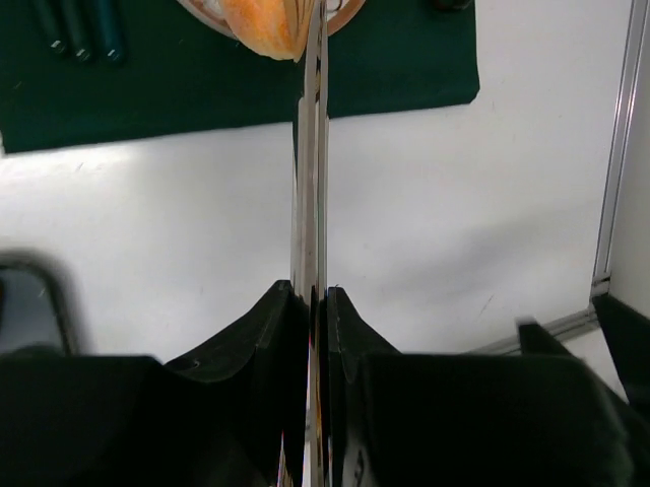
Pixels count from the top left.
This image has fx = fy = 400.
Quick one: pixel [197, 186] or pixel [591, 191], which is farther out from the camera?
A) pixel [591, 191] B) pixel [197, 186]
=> A
